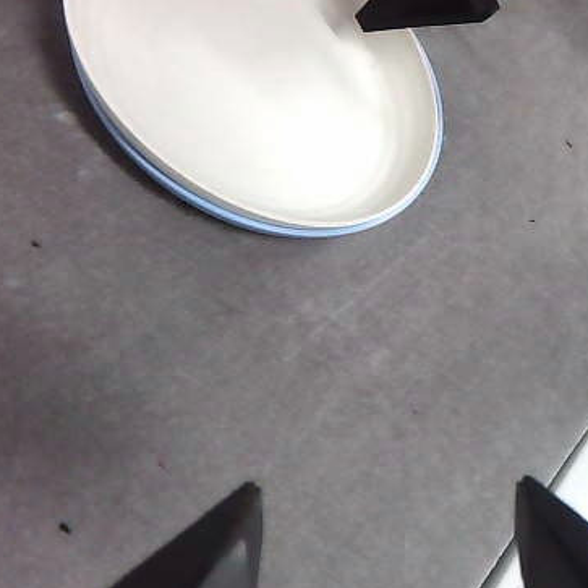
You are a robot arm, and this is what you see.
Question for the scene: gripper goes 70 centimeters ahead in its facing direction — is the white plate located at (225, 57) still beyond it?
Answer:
no
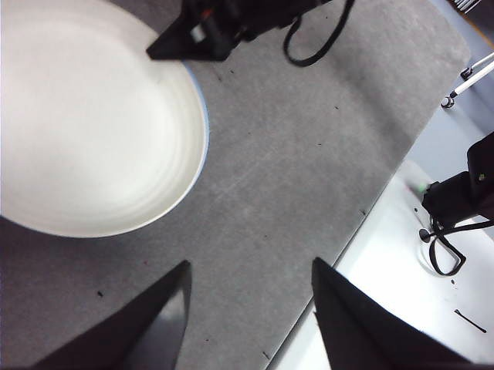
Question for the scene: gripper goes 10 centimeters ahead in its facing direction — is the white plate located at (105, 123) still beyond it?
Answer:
yes
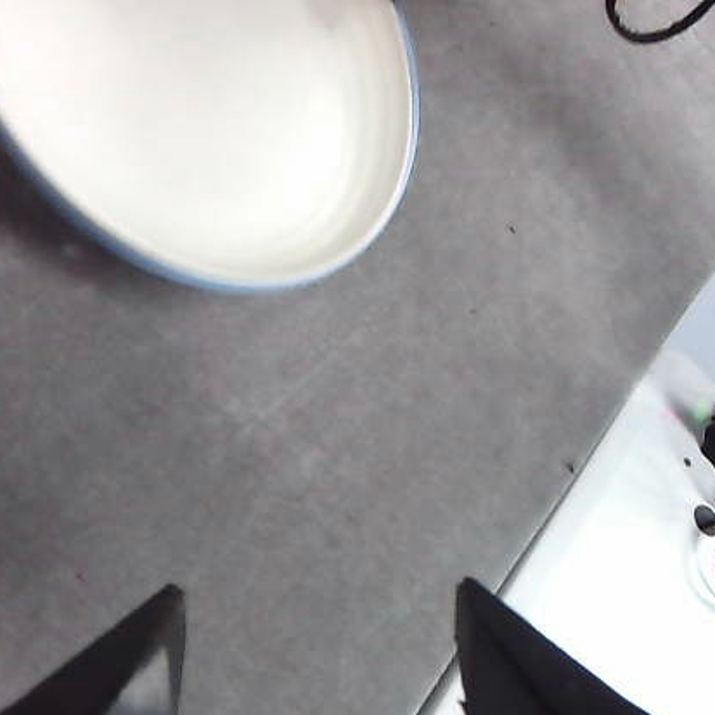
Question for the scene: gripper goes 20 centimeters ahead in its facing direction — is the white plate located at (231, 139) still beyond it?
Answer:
yes
